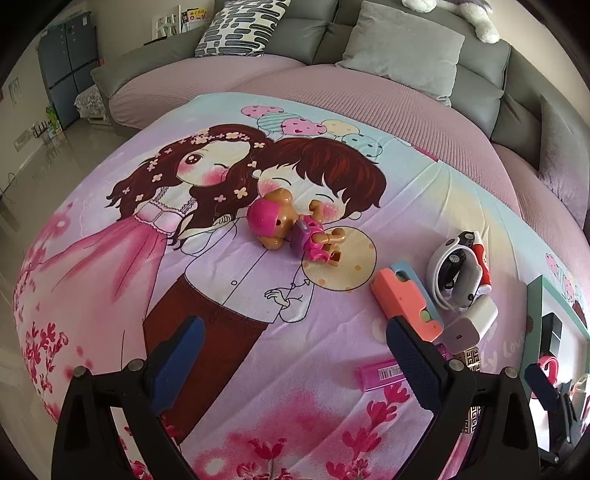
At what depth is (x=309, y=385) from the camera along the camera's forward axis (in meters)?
0.135

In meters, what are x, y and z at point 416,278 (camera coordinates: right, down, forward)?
(0.099, 0.019, 0.165)

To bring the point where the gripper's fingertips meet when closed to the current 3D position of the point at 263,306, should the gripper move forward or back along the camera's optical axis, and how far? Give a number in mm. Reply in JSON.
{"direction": "forward", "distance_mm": 32}

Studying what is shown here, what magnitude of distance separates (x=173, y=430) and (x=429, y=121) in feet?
2.098

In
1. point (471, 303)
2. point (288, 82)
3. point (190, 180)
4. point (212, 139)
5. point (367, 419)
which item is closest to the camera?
point (367, 419)

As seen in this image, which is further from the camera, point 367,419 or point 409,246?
point 409,246

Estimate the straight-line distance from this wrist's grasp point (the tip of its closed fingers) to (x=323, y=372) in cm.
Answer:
5.1

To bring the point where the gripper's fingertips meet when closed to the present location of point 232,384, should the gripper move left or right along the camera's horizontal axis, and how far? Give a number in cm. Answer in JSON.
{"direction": "left", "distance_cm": 4.1}

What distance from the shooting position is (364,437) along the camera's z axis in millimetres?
114

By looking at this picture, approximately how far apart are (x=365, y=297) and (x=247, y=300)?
9.1 centimetres

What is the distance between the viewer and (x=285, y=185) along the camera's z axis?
0.720 feet

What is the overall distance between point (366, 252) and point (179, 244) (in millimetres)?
165

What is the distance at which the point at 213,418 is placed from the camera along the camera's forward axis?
11.6cm

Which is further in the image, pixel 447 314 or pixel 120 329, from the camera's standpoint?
pixel 447 314

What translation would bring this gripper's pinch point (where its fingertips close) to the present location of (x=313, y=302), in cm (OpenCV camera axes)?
(1.5, 0.1, 3.6)

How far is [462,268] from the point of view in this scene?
0.527 feet

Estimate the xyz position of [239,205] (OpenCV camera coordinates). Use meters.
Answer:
(-0.052, -0.047, 0.208)

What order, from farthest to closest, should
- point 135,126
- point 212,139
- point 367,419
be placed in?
1. point 135,126
2. point 212,139
3. point 367,419

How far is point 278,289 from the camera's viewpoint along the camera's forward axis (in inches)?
6.70

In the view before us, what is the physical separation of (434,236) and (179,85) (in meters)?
0.776

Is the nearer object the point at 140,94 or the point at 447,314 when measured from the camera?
the point at 447,314

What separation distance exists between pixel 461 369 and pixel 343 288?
0.118 m

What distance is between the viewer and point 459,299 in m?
0.154

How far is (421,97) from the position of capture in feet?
1.538

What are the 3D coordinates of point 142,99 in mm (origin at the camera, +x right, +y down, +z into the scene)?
(-544, -559, 533)

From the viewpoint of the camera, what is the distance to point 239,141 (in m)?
0.251

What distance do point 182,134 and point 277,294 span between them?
265 mm
